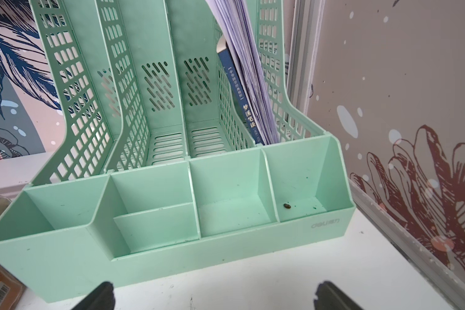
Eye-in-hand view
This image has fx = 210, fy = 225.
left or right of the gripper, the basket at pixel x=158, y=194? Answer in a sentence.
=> To center on the basket at pixel x=158, y=194, the arm must translate left.
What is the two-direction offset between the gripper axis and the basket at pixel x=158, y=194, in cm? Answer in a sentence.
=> The alignment correction needed for the basket at pixel x=158, y=194 in gripper coordinates is 6.4 centimeters left and 3.9 centimeters down.
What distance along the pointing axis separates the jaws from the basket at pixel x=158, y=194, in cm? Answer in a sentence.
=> Moving straight along its axis, the tool tip reaches the level of the basket at pixel x=158, y=194 after 14.0 centimeters.
